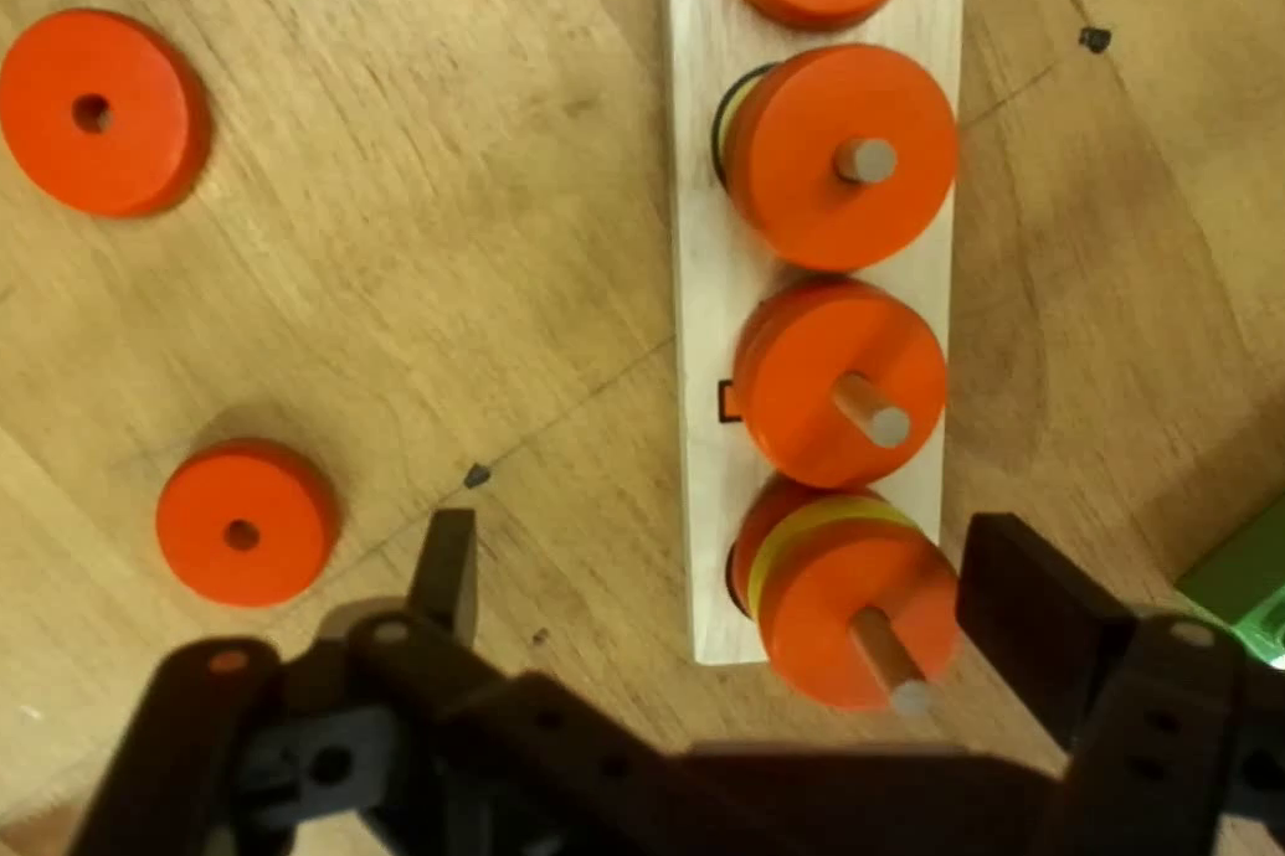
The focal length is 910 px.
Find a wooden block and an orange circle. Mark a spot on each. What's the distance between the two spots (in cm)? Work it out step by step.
Wooden block: at (726, 41), depth ≈ 16.5 cm
Orange circle: at (97, 87), depth ≈ 16.8 cm
Gap across the image ≈ 11.6 cm
Depth gap = 16.8 - 16.5 = 0.3 cm
Distance = sqrt(gap across the image^2 + depth gap^2) = sqrt(11.6^2 + 0.3^2) = 11.6 cm
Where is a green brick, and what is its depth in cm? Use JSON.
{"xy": [1268, 581], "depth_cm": 19.5}
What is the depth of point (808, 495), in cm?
18.1
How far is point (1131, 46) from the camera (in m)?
0.18
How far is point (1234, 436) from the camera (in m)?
0.20
